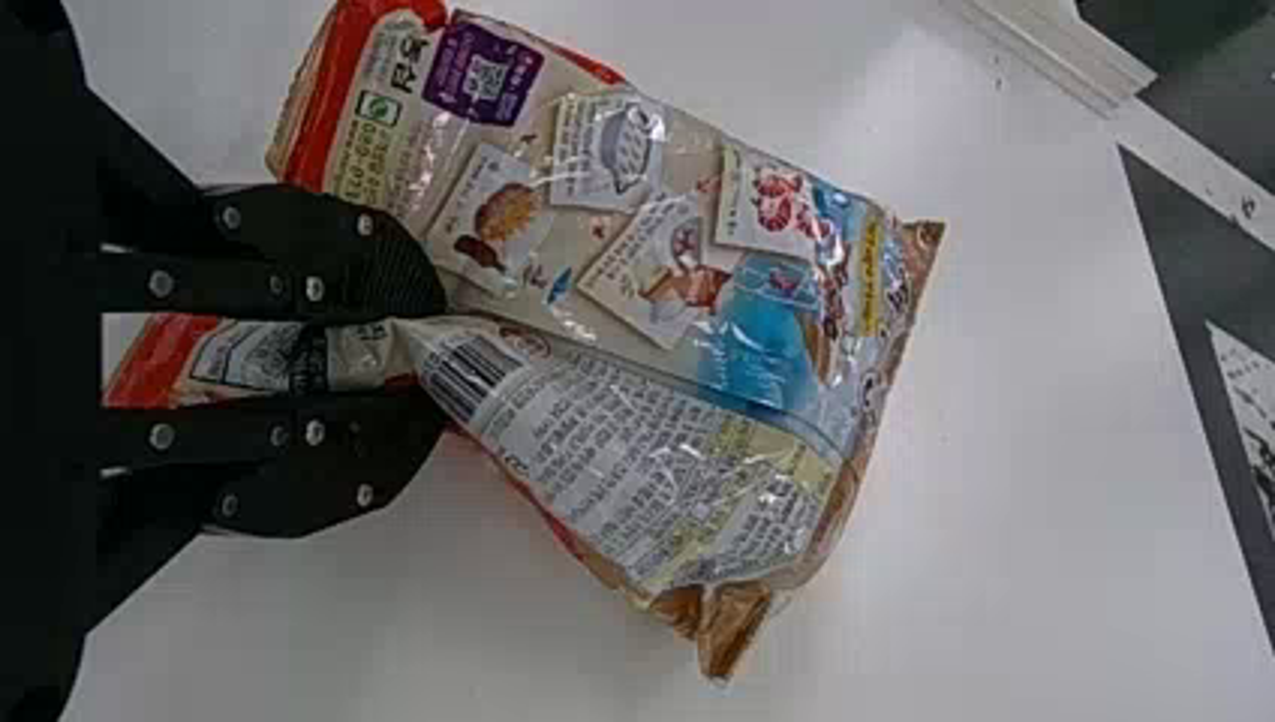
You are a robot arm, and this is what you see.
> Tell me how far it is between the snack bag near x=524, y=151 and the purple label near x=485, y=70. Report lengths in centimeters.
approx 2.6cm
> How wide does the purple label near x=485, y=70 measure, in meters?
Best guess: 0.027m.
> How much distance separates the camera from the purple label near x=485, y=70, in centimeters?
18.4cm.
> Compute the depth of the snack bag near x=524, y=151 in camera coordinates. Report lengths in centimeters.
Somewhere near 18.2cm.
